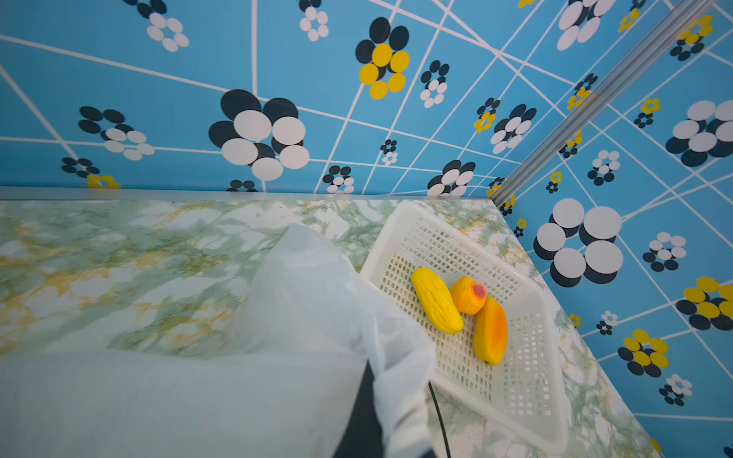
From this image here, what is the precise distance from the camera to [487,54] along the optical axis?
0.47m

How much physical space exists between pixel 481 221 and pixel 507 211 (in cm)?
17.2

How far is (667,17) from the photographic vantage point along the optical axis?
1.709 feet

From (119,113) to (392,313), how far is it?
18.19 inches

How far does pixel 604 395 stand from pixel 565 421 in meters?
0.31

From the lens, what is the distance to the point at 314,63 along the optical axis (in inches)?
15.08

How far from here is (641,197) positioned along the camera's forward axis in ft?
1.93

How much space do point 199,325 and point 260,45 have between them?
0.36m

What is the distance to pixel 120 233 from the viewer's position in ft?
1.20

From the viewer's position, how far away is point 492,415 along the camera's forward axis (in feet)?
1.08

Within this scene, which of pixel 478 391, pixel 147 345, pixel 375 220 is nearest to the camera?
pixel 147 345

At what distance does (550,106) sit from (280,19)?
24.51 inches

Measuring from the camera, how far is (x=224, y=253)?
409 millimetres

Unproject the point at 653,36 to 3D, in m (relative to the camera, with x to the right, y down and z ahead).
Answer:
(0.575, -0.348, 0.540)

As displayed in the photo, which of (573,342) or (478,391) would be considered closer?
(478,391)

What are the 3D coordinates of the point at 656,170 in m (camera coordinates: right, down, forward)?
(0.605, -0.085, 0.565)

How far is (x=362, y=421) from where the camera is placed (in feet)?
0.21

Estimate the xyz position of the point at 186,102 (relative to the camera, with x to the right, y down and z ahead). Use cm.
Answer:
(-27.9, -14.7, 36.4)

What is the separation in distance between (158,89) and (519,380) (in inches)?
27.32

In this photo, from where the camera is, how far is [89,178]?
1.295 feet

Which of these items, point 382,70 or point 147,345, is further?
point 382,70

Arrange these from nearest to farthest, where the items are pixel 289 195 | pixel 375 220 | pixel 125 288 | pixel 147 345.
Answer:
pixel 147 345 → pixel 125 288 → pixel 289 195 → pixel 375 220

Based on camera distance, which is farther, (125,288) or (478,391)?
(478,391)
